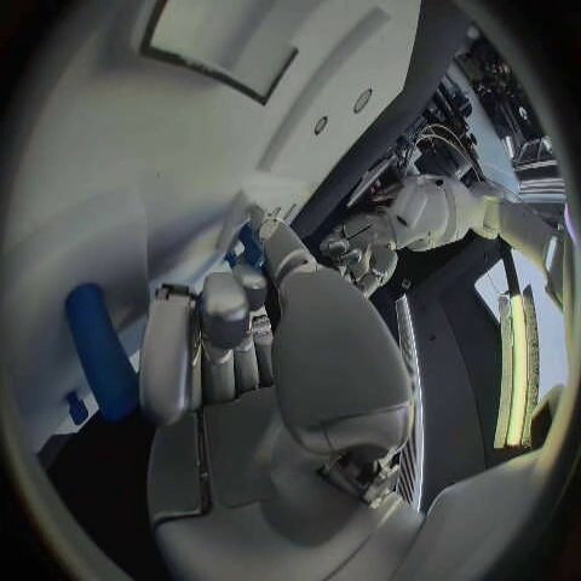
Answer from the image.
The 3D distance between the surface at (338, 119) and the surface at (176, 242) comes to 14 centimeters.
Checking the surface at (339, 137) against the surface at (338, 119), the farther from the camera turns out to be the surface at (339, 137).
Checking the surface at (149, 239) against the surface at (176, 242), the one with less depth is the surface at (149, 239).
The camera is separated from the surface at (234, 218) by 11 centimeters.
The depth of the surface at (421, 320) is 199 centimeters.
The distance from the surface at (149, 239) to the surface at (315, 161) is 15 centimeters.
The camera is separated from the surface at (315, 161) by 14 centimeters.
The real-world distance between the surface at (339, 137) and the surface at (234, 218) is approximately 12 centimeters.
